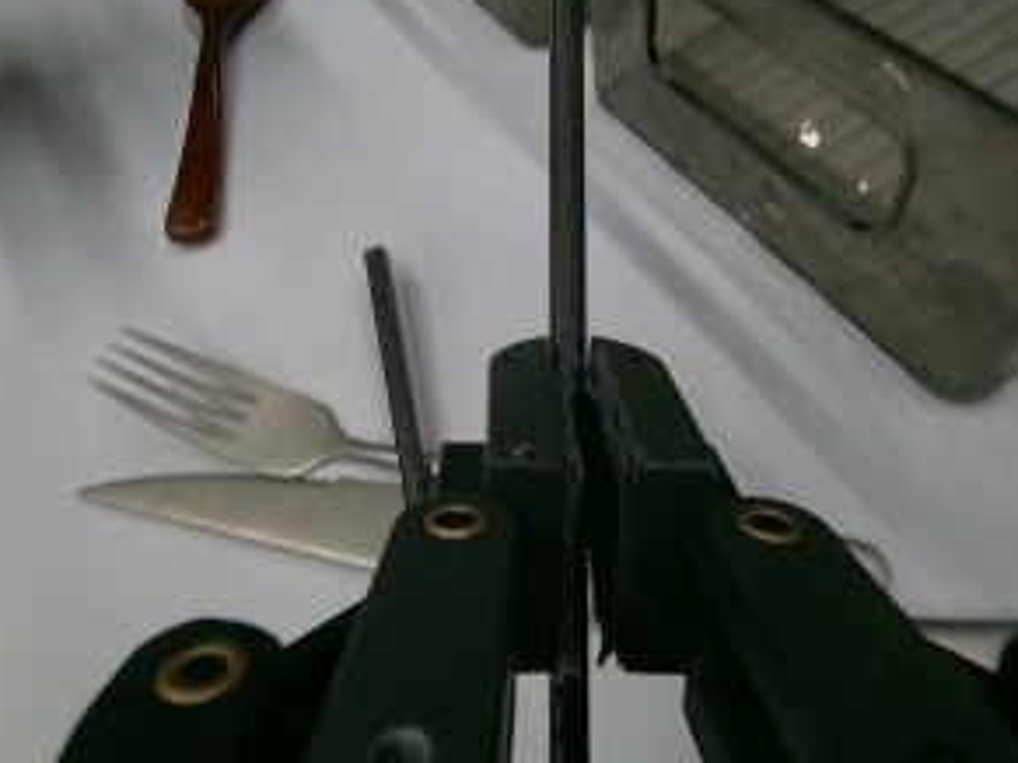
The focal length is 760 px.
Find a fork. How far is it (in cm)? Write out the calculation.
Location: (250, 421)
Edges: (230, 458), (261, 380)
Span in the image = sqrt((261 - 230)^2 + (458 - 380)^2) = 84 px
Actual span ≈ 2.3 cm
Distance = focal length * actual span / span in the image = 760 * 2.3 / 84 = 20.8 cm
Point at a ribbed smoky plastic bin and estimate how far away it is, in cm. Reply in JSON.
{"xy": [939, 92], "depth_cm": 13.3}
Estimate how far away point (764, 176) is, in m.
0.193
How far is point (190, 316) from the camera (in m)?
0.230
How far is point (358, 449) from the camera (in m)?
0.194
